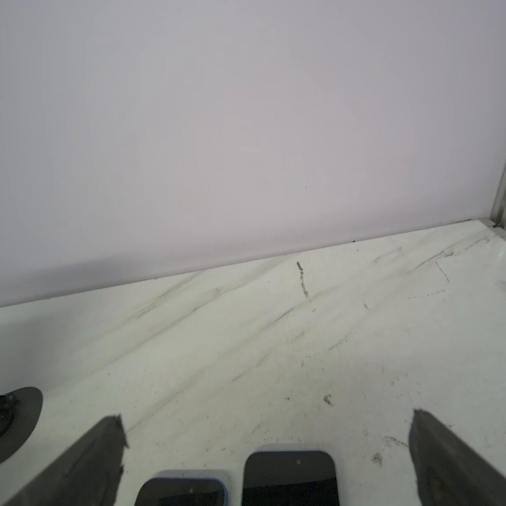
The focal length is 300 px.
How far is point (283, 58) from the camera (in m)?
0.348
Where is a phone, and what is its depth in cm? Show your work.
Position in the image: (288, 479)
Endpoints: (242, 491), (337, 491)
Size in pixels = 337 - 242 = 95 px
True size: about 6.8 cm
Depth = focal length * true size / size in pixels = 300 * 6.8 / 95 = 21.5 cm
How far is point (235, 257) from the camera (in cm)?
48.7
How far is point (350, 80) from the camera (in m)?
0.366
